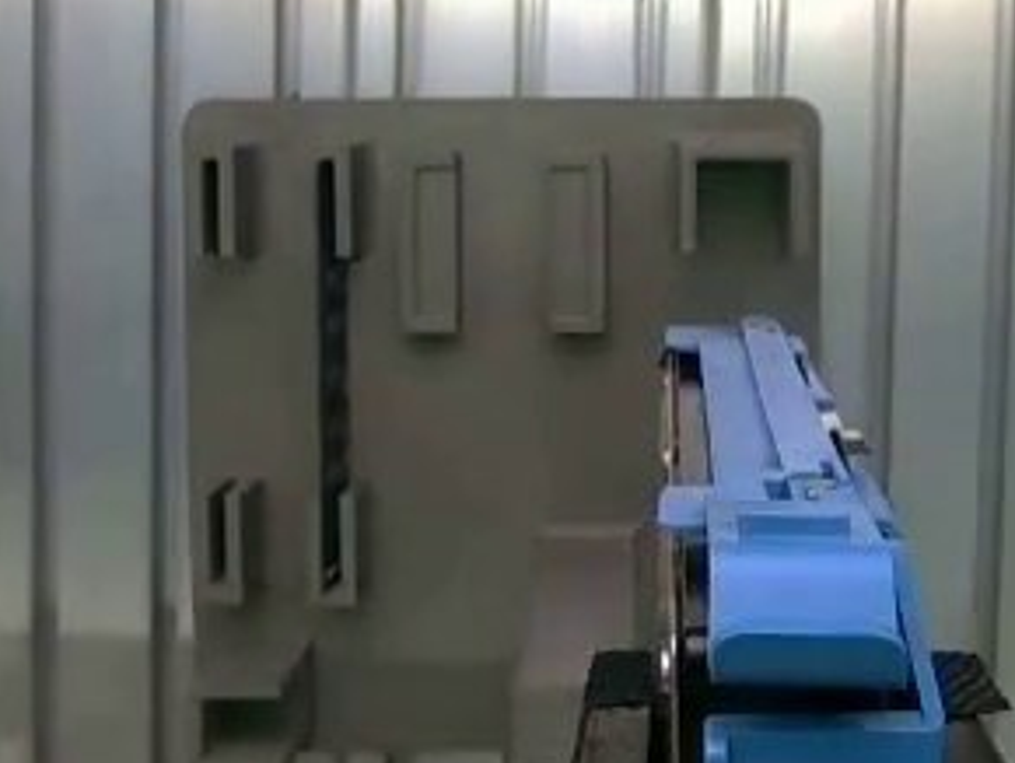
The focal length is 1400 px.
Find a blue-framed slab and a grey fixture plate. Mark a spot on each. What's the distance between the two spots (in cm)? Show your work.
Blue-framed slab: pixel (782, 516), depth: about 14.0 cm
Grey fixture plate: pixel (509, 341), depth: about 45.4 cm
Difference across the image: about 7.0 cm
Depth difference = 45.4 - 14.0 = 31.4 cm
Straight-line distance = sqrt(difference across the image^2 + depth difference^2) = sqrt(7.0^2 + 31.4^2) = 32.2 cm
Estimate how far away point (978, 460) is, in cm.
47.4
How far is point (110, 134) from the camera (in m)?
0.459
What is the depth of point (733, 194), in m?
0.453
